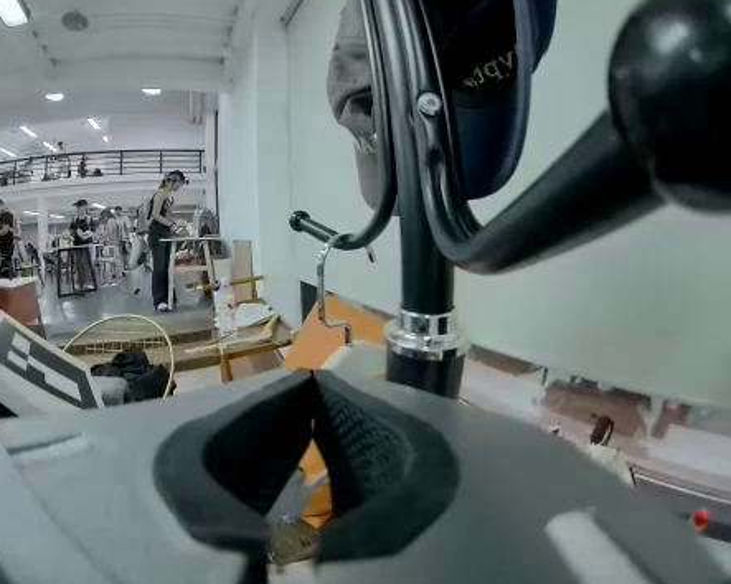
Quick one: depth of pixel (268, 411)? (Unit: mm)
about 80 mm

Tell me how much more distant pixel (109, 190) is than pixel (324, 84). (Unit: mm)
about 1418 mm

60 mm: is pixel (385, 113) farther than that from the camera? (Y/N)
Y

depth of pixel (271, 147)
(Unit: mm)
about 1279 mm

Tell me the distance from the viewpoint to pixel (150, 98). (Unit: mm)
about 2235 mm

the depth at pixel (311, 424)? (Unit: mm)
about 108 mm

Find the real distance, not the image one, between pixel (150, 98) and pixel (324, 84). (Unit: mm)
about 3917 mm

Give me the direct distance from pixel (268, 411) to pixel (109, 190). (Unit: mm)
about 4667 mm

